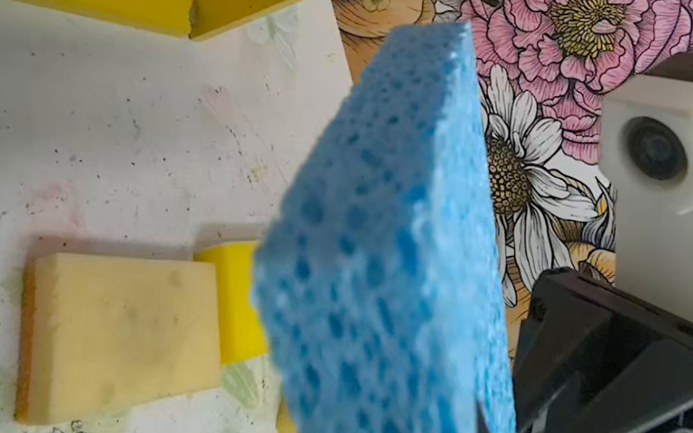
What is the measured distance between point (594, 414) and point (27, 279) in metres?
0.272

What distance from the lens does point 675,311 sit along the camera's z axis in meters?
0.194

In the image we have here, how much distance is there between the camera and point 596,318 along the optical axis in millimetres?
190

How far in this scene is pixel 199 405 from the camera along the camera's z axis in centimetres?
41.7

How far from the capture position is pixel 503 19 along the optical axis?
0.731 metres

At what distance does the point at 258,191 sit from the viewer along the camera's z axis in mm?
512

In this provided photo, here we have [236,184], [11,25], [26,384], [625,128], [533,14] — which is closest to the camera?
[625,128]

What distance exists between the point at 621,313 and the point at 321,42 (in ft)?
1.801

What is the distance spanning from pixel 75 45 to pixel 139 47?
52 millimetres

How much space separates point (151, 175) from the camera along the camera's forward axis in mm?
409

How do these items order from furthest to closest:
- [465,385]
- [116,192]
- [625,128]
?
1. [116,192]
2. [625,128]
3. [465,385]

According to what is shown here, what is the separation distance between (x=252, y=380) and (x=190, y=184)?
137mm

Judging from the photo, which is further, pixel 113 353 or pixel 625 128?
pixel 113 353

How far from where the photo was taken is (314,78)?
0.645 m

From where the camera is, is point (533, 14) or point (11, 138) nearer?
point (11, 138)

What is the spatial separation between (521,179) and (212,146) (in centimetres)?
44.3

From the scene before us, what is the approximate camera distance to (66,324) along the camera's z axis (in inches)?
12.49

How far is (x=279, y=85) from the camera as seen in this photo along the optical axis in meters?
0.572

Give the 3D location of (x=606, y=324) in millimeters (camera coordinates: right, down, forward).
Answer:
(83, 31, 190)

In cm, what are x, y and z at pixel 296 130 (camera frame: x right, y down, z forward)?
(-4.6, -8.2, 58.6)

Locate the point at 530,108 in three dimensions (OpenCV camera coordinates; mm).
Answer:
(240, -131, 742)

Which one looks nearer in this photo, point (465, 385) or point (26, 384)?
point (465, 385)

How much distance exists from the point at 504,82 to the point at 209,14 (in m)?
0.428
